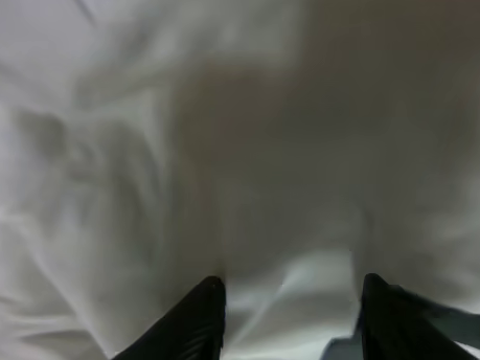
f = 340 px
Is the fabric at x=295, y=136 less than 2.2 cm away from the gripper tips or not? Nope.
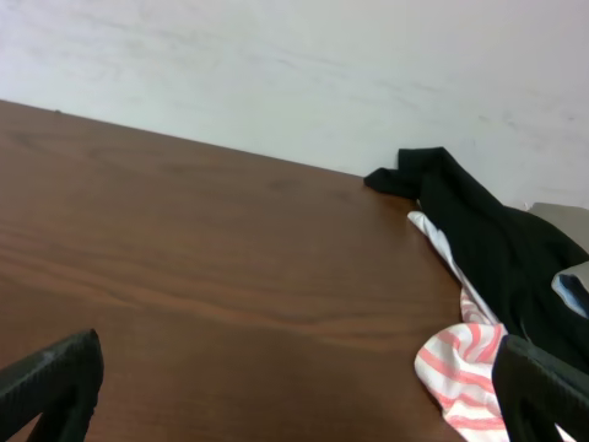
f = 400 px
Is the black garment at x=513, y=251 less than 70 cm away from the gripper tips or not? Yep.
